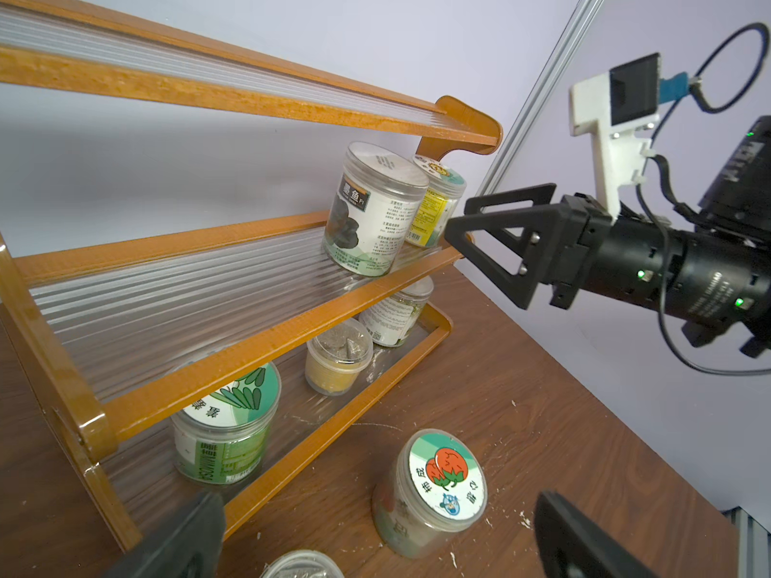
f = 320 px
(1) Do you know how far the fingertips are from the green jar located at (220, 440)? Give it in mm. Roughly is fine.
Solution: 195 mm
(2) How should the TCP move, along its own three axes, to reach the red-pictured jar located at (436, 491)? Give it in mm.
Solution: 54 mm right, 166 mm down and 118 mm forward
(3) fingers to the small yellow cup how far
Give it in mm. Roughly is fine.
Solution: 265 mm
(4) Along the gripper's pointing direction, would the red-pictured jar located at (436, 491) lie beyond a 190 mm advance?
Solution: No
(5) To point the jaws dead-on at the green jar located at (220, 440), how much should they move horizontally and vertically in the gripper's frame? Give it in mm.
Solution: 116 mm left and 107 mm down
